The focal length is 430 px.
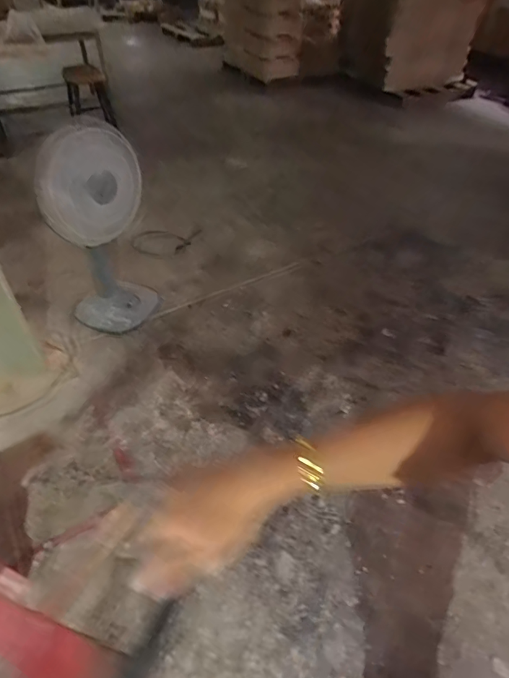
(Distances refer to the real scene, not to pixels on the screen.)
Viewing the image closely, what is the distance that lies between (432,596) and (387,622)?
0.158 meters

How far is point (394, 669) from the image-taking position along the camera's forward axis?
3.656 ft

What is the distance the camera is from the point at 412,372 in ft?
5.807

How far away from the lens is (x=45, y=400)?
1.659m

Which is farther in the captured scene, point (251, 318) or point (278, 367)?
point (251, 318)

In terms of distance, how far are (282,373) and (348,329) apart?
41.2cm

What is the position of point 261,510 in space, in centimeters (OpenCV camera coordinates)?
(0.5, 14.3, 36.4)

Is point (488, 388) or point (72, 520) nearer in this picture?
point (72, 520)

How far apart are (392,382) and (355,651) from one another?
928 millimetres

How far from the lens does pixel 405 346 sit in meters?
1.887

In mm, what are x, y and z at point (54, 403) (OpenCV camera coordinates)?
(-759, 245, 1649)

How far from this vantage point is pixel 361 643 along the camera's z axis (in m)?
1.149

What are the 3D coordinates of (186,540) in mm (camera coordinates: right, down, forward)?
(-56, 165, 355)

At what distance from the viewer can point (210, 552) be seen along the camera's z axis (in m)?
0.354

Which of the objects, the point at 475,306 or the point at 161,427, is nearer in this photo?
the point at 161,427

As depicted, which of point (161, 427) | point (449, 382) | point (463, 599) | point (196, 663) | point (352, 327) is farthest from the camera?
point (352, 327)

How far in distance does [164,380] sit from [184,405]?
16.8 centimetres

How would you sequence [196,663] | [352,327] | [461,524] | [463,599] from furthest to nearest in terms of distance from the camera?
[352,327] > [461,524] > [463,599] > [196,663]

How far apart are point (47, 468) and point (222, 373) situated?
2.368ft

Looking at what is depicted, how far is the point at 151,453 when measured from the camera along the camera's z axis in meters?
1.531

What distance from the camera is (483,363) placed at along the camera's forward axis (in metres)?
1.773

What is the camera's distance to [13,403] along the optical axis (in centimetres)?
172.4

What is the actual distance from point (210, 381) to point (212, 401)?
11.2 centimetres
